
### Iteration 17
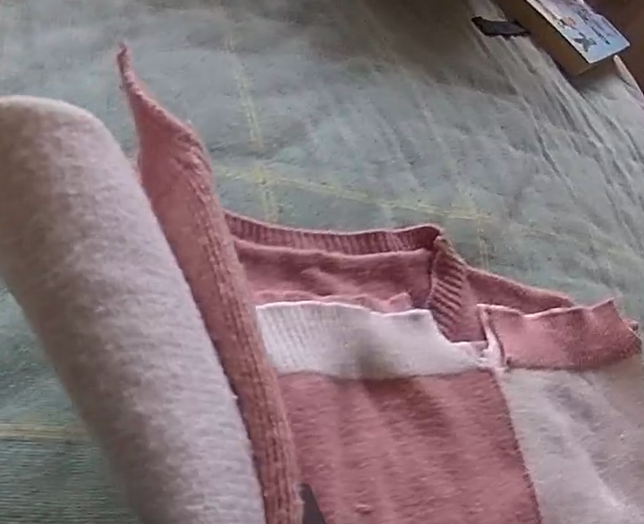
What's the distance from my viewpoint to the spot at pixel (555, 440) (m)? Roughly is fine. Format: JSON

{"estimate_m": 0.32}

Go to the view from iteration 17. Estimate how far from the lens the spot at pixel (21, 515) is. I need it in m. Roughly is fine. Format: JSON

{"estimate_m": 0.20}

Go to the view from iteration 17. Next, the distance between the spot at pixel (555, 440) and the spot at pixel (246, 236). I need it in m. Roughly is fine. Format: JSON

{"estimate_m": 0.19}


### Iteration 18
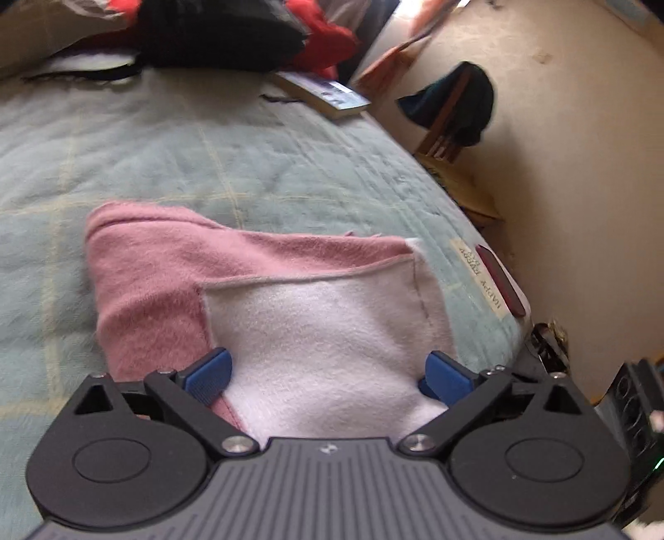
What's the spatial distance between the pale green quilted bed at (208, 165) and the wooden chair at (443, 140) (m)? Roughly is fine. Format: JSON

{"estimate_m": 1.25}

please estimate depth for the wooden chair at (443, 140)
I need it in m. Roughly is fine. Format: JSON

{"estimate_m": 1.20}

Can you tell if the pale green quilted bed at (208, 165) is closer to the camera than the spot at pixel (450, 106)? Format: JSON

{"estimate": true}

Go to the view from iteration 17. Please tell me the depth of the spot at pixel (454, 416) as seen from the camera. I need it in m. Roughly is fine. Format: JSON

{"estimate_m": 0.30}

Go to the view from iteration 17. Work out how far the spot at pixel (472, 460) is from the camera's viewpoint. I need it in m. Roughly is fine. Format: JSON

{"estimate_m": 0.29}

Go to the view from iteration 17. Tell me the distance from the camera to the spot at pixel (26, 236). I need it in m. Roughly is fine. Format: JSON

{"estimate_m": 0.10}

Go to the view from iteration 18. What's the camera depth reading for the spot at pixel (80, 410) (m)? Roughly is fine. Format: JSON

{"estimate_m": 0.06}

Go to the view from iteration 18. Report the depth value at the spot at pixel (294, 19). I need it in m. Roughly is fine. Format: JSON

{"estimate_m": 0.44}

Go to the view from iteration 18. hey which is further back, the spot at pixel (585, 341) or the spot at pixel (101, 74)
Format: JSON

{"estimate": "spot at pixel (585, 341)"}

